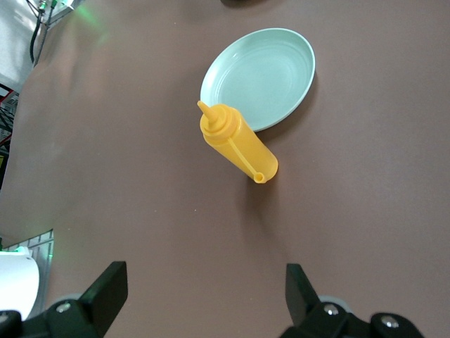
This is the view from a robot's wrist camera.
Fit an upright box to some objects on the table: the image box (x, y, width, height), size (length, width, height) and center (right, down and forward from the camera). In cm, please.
- yellow squeeze bottle: [198, 101, 80, 82]; [4.5, 4.2, 15.4]; [2.7, -2.3, 33.4] cm

